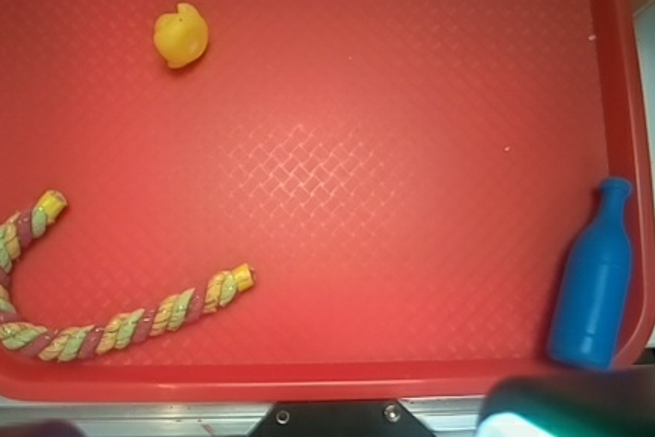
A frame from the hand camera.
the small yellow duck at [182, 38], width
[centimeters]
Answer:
Best guess: 3.2 cm.
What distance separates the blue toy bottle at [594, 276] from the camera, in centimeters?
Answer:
I'd say 27.0 cm.
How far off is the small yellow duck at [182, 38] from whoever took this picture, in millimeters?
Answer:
275 mm, roughly.
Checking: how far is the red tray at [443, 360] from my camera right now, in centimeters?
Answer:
About 28.6 cm from the camera.
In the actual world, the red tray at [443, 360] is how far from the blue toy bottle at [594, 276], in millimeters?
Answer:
Best guess: 96 mm.
